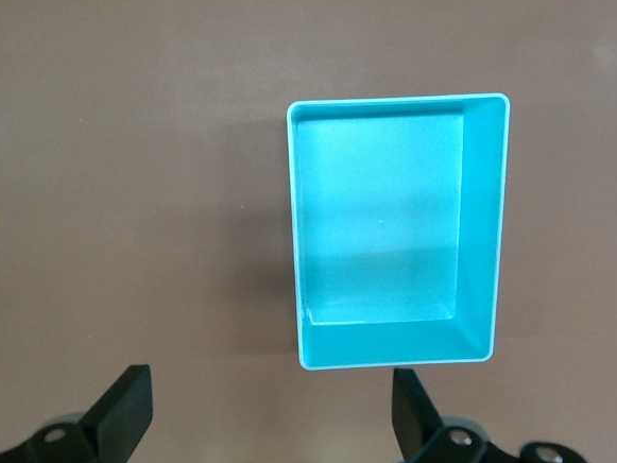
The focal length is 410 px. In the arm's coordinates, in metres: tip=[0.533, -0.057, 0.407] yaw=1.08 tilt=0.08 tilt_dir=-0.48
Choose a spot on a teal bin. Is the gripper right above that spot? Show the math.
Teal bin: at (398, 178)
Going straight down, the gripper lands at: (291, 215)
Offset right in the picture ~ 0.145 m
Offset up in the picture ~ 0.048 m
Picture right, in the arm's axes = (cos(yaw), sin(yaw)) = (cos(1.08), sin(1.08)) = (0.471, 0.882)
Picture up, in the arm's axes = (-sin(yaw), cos(yaw)) = (-0.882, 0.471)
Move = offset right * picture right + offset up * picture up = 0.145 * (0.471, 0.882) + 0.048 * (-0.882, 0.471) = (0.026, 0.150) m
New position = tip + move = (0.533, -0.057) + (0.026, 0.150) = (0.559, 0.093) m
Length of the move = sqrt(0.026**2 + 0.150**2) = 0.152 m
Lined up (within 0.02 m)? 0.152 >= 0.02, so no
